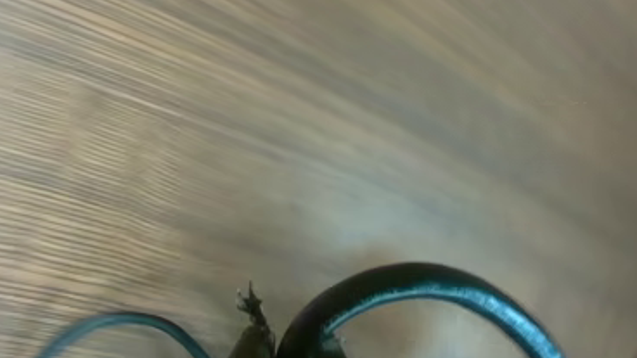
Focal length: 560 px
depth of the spot at (x=220, y=282)
[a] 46.3 centimetres
[b] 72.4 centimetres
[c] 29.6 centimetres
Answer:
[c]
Is the spot at (x=383, y=185) set back farther from the camera than the spot at (x=73, y=179)?
[a] Yes
[b] No
Answer:
[a]
From this vantage point, how far off is the spot at (x=208, y=135)?
[a] 14.5 centimetres
[b] 3.8 centimetres
[c] 7.4 centimetres
[d] 28.4 centimetres
Answer:
[d]
From this vantage point, how far off is the spot at (x=596, y=310)?
[a] 301.8 centimetres
[b] 48.9 centimetres
[c] 89.7 centimetres
[d] 164.5 centimetres
Answer:
[b]
Estimate the distance from the camera to the spot at (x=300, y=45).
[a] 16.3 centimetres
[b] 8.6 centimetres
[c] 30.9 centimetres
Answer:
[c]
What's the depth of the spot at (x=127, y=308) in this frame?
[a] 10.1 centimetres
[b] 6.1 centimetres
[c] 16.5 centimetres
[d] 27.0 centimetres
Answer:
[d]
Next, the distance between the spot at (x=127, y=308) and the spot at (x=73, y=179).
[a] 6.9 centimetres
[b] 28.0 centimetres
[c] 17.5 centimetres
[d] 11.0 centimetres
Answer:
[a]
Please determine how far apart the spot at (x=208, y=135) and the spot at (x=596, y=310) are.
[a] 38.0 centimetres
[b] 63.8 centimetres
Answer:
[a]
